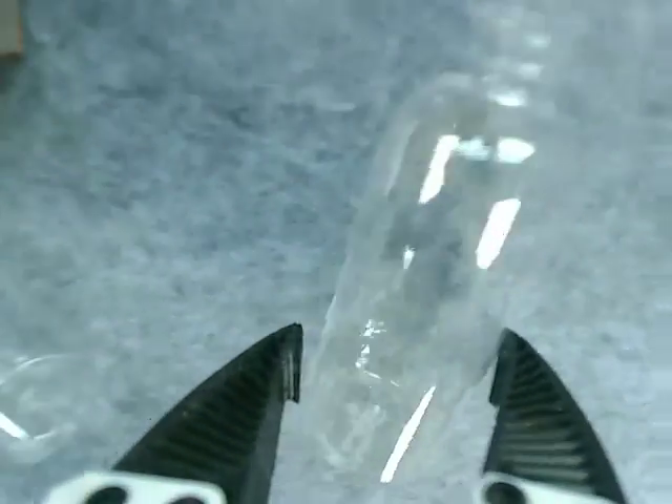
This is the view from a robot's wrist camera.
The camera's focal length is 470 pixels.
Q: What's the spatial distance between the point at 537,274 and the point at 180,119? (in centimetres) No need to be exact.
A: about 10cm
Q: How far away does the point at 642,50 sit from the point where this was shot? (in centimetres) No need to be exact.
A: about 11cm
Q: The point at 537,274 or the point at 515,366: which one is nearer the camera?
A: the point at 515,366
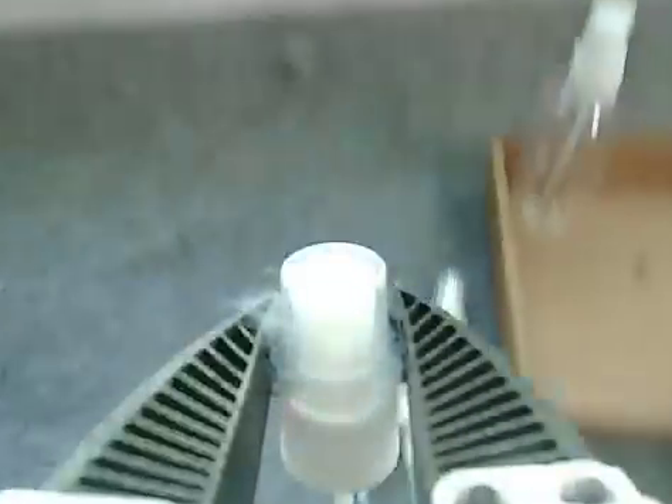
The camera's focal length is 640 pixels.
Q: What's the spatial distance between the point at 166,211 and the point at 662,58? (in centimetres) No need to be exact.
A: about 34cm
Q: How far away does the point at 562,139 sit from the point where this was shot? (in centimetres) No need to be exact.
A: about 31cm
